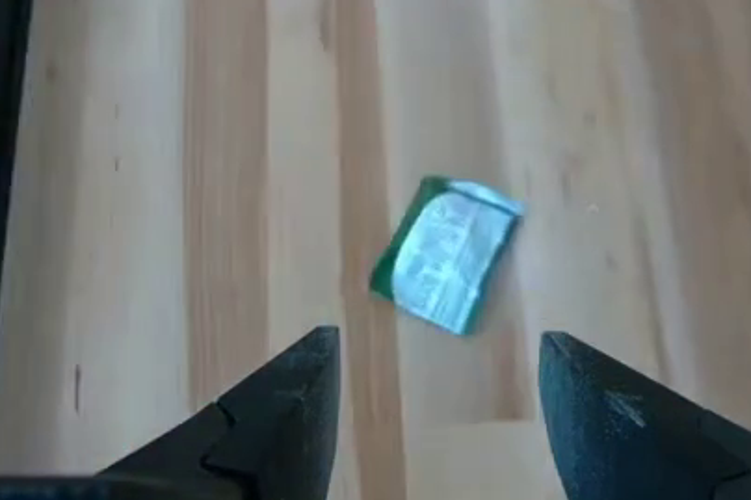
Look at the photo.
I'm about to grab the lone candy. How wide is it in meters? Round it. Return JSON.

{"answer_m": 0.04}

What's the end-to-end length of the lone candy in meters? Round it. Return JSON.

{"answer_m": 0.05}

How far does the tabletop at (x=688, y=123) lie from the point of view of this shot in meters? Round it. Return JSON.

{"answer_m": 0.22}

